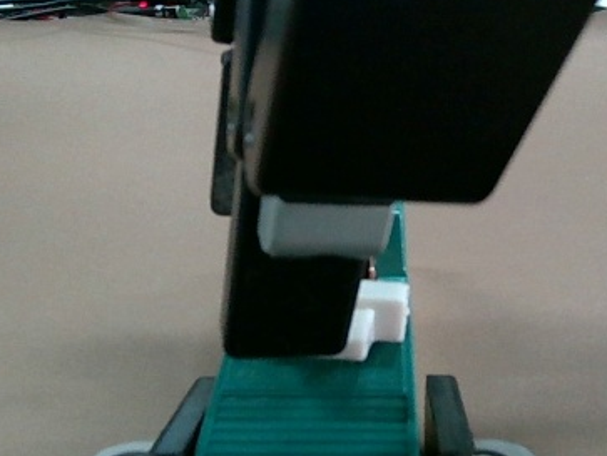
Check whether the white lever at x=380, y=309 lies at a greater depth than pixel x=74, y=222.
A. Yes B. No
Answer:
B. No
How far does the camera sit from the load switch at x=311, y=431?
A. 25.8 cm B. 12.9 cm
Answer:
B. 12.9 cm
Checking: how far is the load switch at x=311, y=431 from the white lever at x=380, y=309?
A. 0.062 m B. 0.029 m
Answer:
B. 0.029 m
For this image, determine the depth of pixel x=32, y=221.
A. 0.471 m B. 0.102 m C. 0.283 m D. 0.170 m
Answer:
C. 0.283 m
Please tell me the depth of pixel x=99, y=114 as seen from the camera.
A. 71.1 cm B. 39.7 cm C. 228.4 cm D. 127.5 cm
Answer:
B. 39.7 cm
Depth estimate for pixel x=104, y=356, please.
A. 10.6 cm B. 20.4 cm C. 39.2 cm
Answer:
B. 20.4 cm
